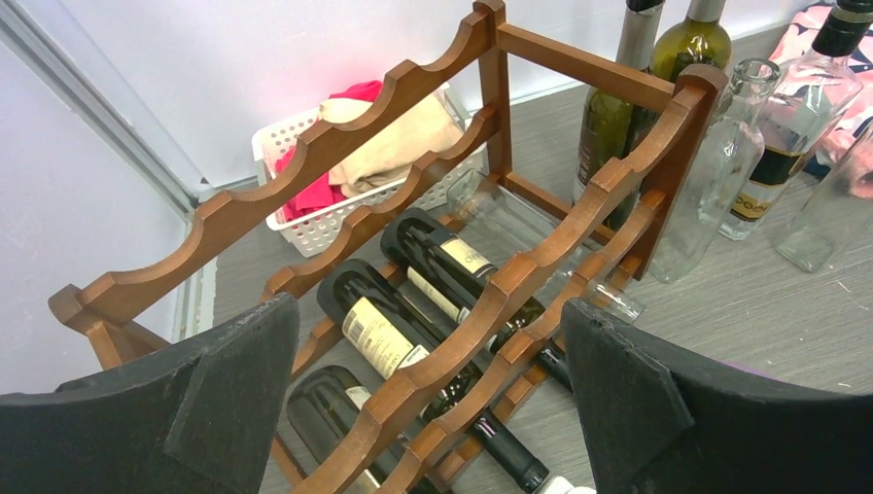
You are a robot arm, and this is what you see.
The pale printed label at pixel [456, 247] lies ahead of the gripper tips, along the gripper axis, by 22.9 centimeters.
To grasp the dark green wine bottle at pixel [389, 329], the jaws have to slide left.
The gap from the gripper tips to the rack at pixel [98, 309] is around 26.9 centimeters.
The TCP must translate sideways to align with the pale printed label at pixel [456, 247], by 2.4 centimeters to the right.
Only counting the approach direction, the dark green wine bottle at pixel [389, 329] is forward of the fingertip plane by 14.0 centimeters.
